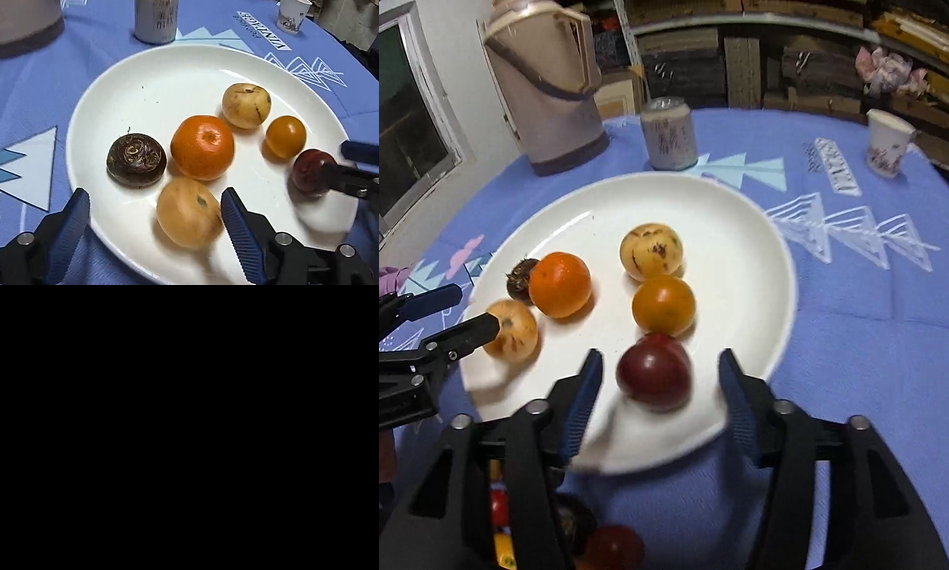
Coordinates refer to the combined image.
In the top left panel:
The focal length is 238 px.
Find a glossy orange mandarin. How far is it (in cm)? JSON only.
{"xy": [202, 146], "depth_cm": 15.6}
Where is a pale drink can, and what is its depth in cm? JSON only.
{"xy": [156, 11], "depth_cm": 29.9}
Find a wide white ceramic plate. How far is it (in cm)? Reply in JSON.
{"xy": [155, 76], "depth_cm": 25.1}
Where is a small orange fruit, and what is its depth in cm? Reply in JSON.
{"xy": [285, 135], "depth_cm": 17.5}
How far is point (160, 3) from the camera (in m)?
0.290
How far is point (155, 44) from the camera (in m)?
0.341
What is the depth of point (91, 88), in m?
0.204
